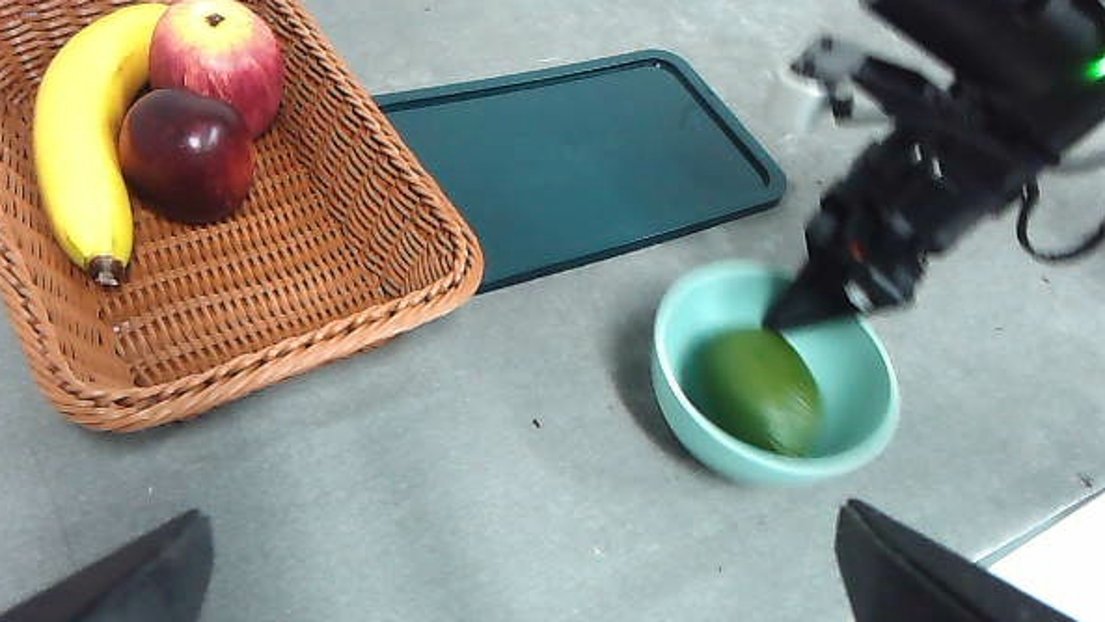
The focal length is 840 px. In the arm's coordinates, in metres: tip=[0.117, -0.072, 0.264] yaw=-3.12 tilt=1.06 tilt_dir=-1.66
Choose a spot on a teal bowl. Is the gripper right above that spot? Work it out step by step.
Teal bowl: pixel (859, 421)
Where the gripper would land: below the image
Error right in the image ≈ 0.213 m
Error up in the image ≈ 0.183 m
Image right, in the arm's axes = (cos(yaw), sin(yaw)) = (cos(-3.12), sin(-3.12)) = (-1.000, -0.022)
Image up, in the arm's axes = (-sin(yaw), cos(yaw)) = (0.022, -1.000)
Move = error right * image right + error up * image up = 0.213 * (-1.000, -0.022) + 0.183 * (0.022, -1.000) = (-0.209, -0.188) m
Goal = tip + move = (0.117, -0.072) + (-0.209, -0.188) = (-0.092, -0.260) m
Length of the move = sqrt((-0.209)^2 + (-0.188)^2) = 0.281 m
Lined up (within 0.02 m)? 0.281 >= 0.02, so no
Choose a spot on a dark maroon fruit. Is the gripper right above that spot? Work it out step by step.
Dark maroon fruit: pixel (183, 146)
Where the gripper would land: below the image
Error right in the image ≈ -0.135 m
Error up in the image ≈ 0.269 m
Image right, in the arm's axes = (cos(yaw), sin(yaw)) = (cos(-3.12), sin(-3.12)) = (-1.000, -0.022)
Image up, in the arm's axes = (-sin(yaw), cos(yaw)) = (0.022, -1.000)
Move = error right * image right + error up * image up = -0.135 * (-1.000, -0.022) + 0.269 * (0.022, -1.000) = (0.141, -0.266) m
Goal = tip + move = (0.117, -0.072) + (0.141, -0.266) = (0.258, -0.338) m
Length of the move = sqrt(0.141^2 + (-0.266)^2) = 0.301 m
Lined up (within 0.02 m)? 0.301 >= 0.02, so no
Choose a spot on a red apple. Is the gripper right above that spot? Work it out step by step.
Red apple: pixel (218, 49)
Where the gripper would land: below the image
Error right in the image ≈ -0.131 m
Error up in the image ≈ 0.329 m
Image right, in the arm's axes = (cos(yaw), sin(yaw)) = (cos(-3.12), sin(-3.12)) = (-1.000, -0.022)
Image up, in the arm's axes = (-sin(yaw), cos(yaw)) = (0.022, -1.000)
Move = error right * image right + error up * image up = -0.131 * (-1.000, -0.022) + 0.329 * (0.022, -1.000) = (0.138, -0.326) m
Goal = tip + move = (0.117, -0.072) + (0.138, -0.326) = (0.255, -0.398) m
Length of the move = sqrt(0.138^2 + (-0.326)^2) = 0.354 m
Lined up (within 0.02 m)? 0.354 >= 0.02, so no
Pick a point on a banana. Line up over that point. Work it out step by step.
Banana: pixel (79, 127)
Where the gripper would land: below the image
Error right in the image ≈ -0.188 m
Error up in the image ≈ 0.282 m
Image right, in the arm's axes = (cos(yaw), sin(yaw)) = (cos(-3.12), sin(-3.12)) = (-1.000, -0.022)
Image up, in the arm's axes = (-sin(yaw), cos(yaw)) = (0.022, -1.000)
Move = error right * image right + error up * image up = -0.188 * (-1.000, -0.022) + 0.282 * (0.022, -1.000) = (0.194, -0.278) m
Goal = tip + move = (0.117, -0.072) + (0.194, -0.278) = (0.311, -0.350) m
Length of the move = sqrt(0.194^2 + (-0.278)^2) = 0.339 m
Lined up to begin with (within 0.02 m)? 0.339 >= 0.02, so no
